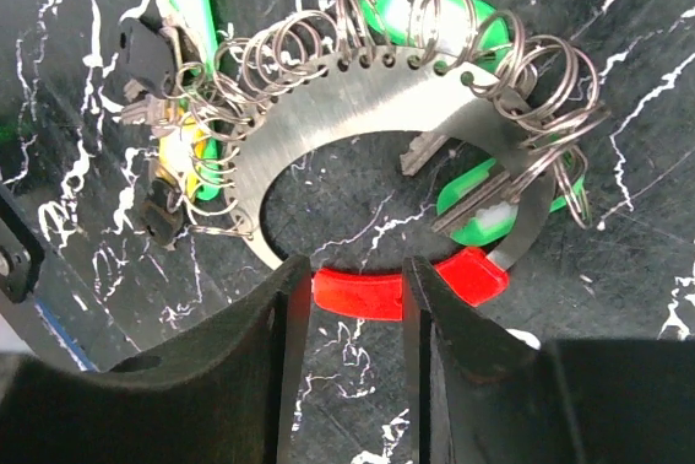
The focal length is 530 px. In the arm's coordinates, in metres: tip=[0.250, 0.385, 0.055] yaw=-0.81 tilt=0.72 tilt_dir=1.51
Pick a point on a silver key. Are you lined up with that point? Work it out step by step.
Silver key: pixel (428, 143)
Where the gripper would land, going straight down: (413, 221)
Error right in the picture ≈ 0.006 m
Error up in the picture ≈ 0.028 m
Picture right, in the arm's axes = (cos(yaw), sin(yaw)) = (cos(-0.81), sin(-0.81)) = (0.689, -0.724)
Picture up, in the arm's axes = (-sin(yaw), cos(yaw)) = (0.724, 0.689)
Move = error right × picture right + error up × picture up = 0.006 × (0.689, -0.724) + 0.028 × (0.724, 0.689) = (0.024, 0.015) m
New position = tip + move = (0.250, 0.385) + (0.024, 0.015) = (0.274, 0.400) m
Length of the move = √(0.024² + 0.015²) = 0.028 m
Lined up (within 0.02 m)? 0.028 ≥ 0.02, so no
